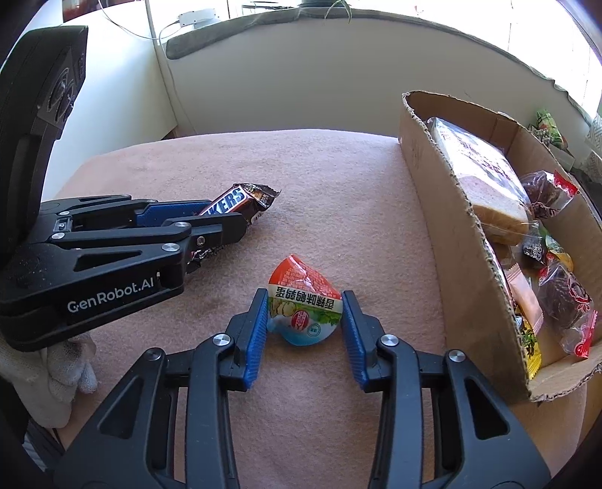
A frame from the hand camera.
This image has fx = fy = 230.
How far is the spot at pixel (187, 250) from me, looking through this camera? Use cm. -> That's 8.8 cm.
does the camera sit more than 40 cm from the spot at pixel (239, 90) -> Yes
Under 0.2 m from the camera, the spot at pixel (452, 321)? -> Yes
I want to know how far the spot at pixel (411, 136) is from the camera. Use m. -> Around 0.160 m.
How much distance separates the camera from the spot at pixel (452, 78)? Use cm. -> Close to 40.2 cm.
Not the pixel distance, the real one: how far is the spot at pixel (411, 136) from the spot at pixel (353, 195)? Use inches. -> ~2.8 in
